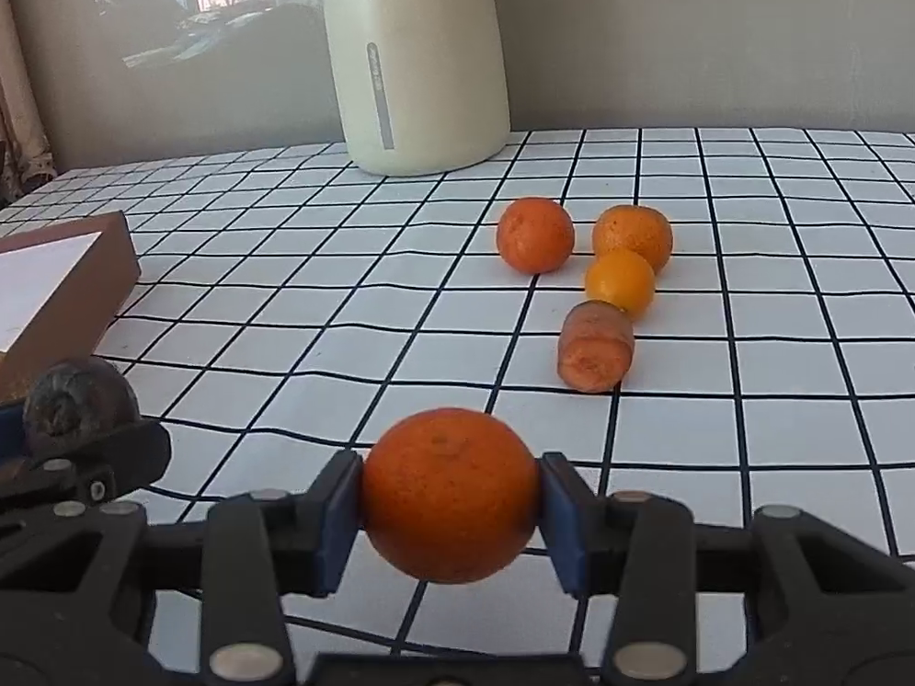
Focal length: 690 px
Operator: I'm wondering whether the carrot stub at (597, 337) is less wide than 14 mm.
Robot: no
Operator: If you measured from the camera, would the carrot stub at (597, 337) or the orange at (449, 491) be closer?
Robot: Going with the orange.
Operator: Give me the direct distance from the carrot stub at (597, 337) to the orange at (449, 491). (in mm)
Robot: Around 136 mm, point to point.
